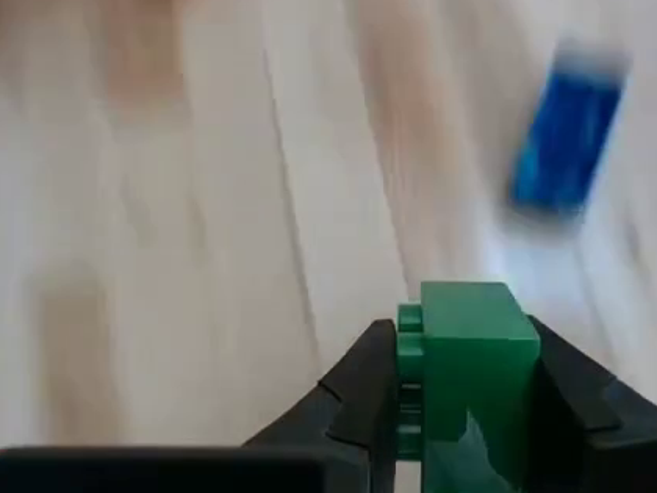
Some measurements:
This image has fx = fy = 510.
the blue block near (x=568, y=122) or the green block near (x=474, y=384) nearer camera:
green block
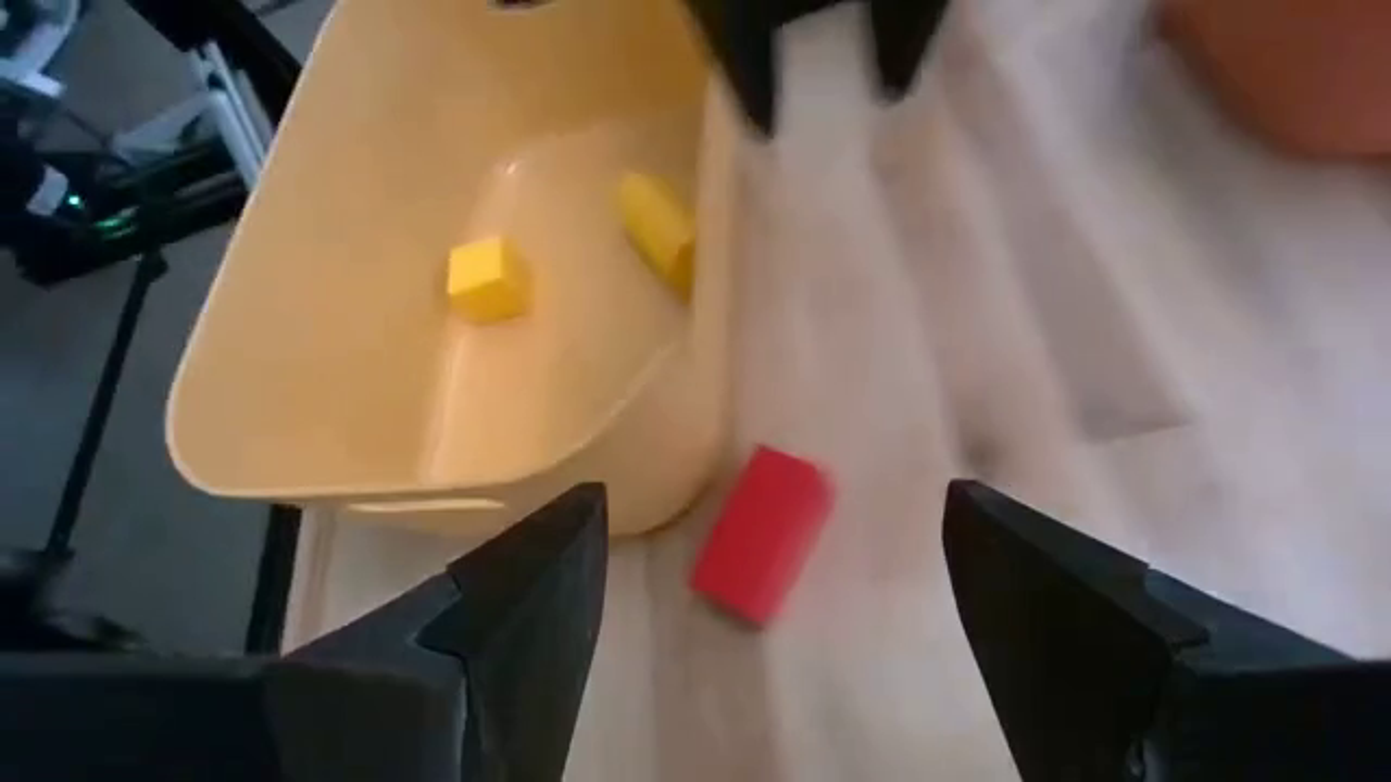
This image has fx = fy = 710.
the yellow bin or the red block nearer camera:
red block
